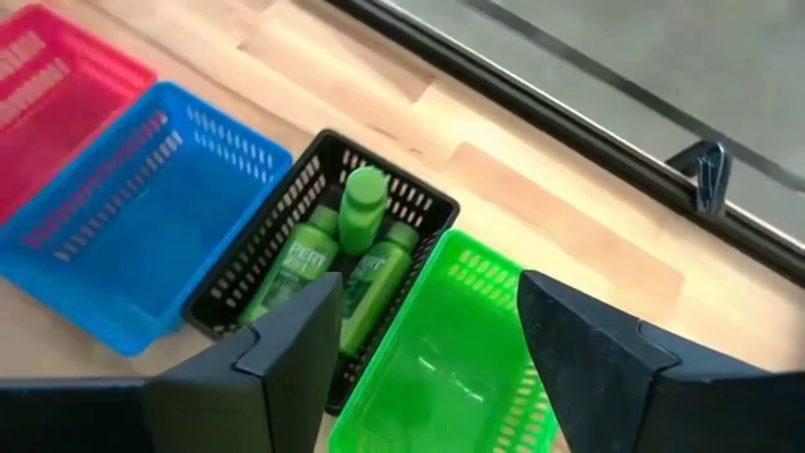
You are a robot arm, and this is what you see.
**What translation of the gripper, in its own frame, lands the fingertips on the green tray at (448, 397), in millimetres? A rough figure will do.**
You'd move 22 mm to the right, 158 mm down and 132 mm forward.

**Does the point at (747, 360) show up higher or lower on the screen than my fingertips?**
The point at (747, 360) is lower in the shot.

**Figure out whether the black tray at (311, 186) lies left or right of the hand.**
Should be left.

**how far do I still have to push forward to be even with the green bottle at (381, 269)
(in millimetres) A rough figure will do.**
Still 156 mm.

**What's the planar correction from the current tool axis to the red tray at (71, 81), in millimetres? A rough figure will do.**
To line the gripper up with the red tray at (71, 81) in its own frame, it should move 282 mm to the left and 50 mm up.

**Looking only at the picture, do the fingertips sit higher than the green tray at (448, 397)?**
Yes.

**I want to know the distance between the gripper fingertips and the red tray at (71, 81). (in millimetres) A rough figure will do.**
Distance is 385 mm.

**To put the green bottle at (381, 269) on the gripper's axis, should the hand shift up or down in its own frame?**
Move down.

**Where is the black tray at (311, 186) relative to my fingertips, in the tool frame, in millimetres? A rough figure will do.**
Using the gripper's own axes, the move from the fingertips to the black tray at (311, 186) is 78 mm to the left, 24 mm down and 201 mm forward.

